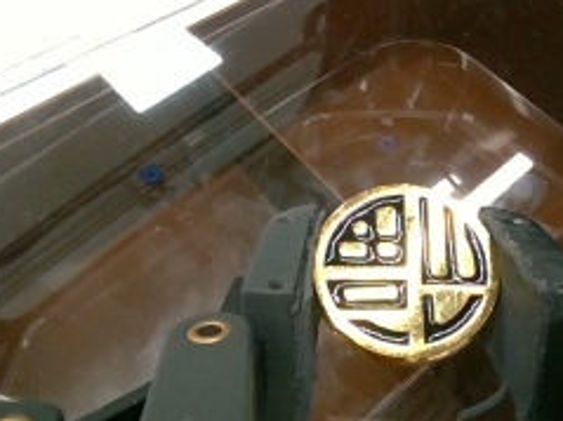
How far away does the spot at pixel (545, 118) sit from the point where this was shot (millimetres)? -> That's 219mm.
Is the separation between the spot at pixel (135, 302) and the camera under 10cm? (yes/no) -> No
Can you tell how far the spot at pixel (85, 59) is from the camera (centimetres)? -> It's about 27cm away.
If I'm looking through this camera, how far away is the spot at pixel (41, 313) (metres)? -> 0.20m or so.
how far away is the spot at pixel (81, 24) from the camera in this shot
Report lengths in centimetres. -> I'd say 28cm.
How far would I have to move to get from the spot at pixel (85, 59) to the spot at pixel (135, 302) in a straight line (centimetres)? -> roughly 13cm
